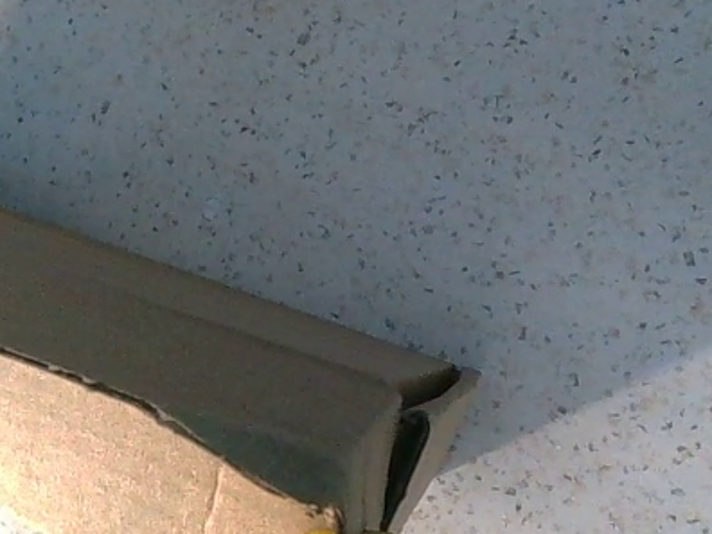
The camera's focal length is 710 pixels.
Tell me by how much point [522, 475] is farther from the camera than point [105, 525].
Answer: 0.127m
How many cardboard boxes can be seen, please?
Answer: Just one.
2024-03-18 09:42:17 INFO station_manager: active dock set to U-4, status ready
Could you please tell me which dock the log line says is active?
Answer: Dock U-4.
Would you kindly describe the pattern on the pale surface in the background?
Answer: The surface is covered in small, scattered dark speckles.
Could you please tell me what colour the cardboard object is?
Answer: The cardboard object is brown.
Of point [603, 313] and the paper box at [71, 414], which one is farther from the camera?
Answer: Point [603, 313]
